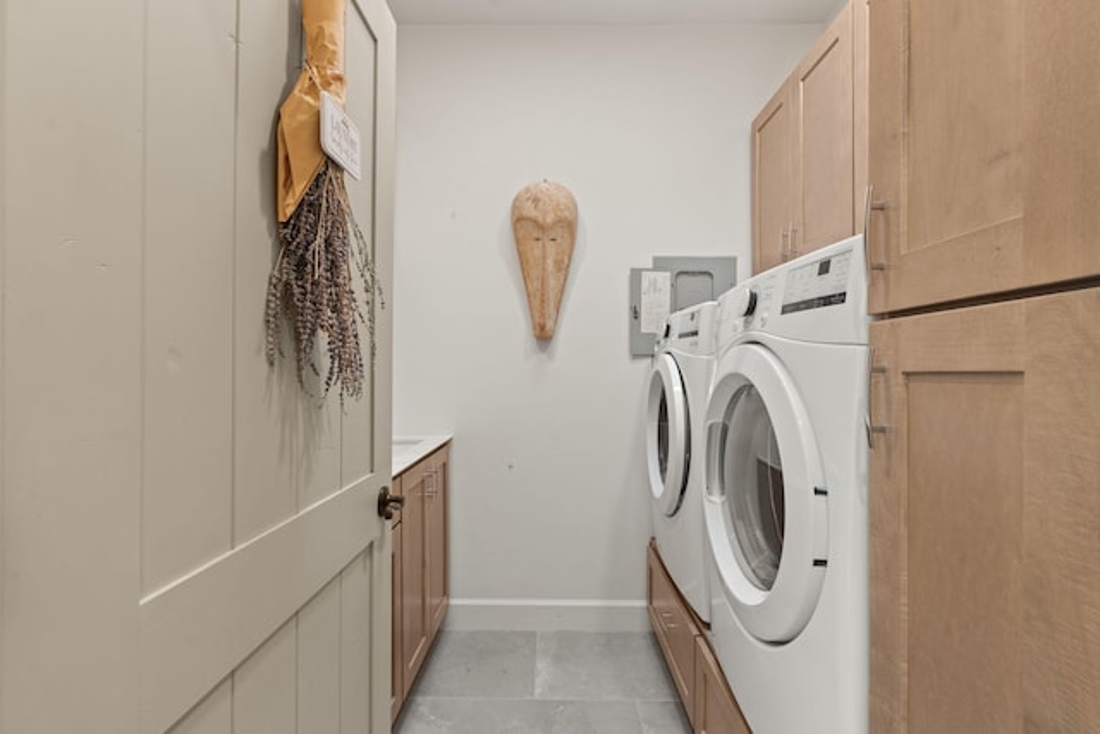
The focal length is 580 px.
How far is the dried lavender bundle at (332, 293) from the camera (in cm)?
79.1
